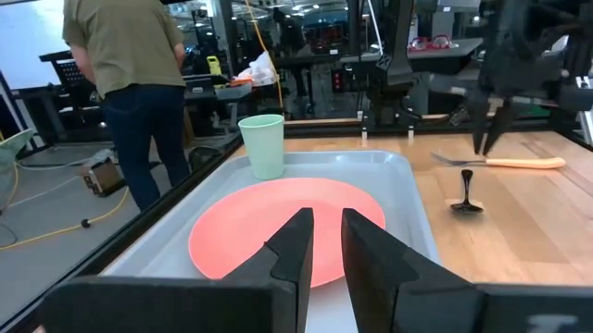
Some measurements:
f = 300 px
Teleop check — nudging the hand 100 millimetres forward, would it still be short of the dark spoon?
yes

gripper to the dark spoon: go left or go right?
right

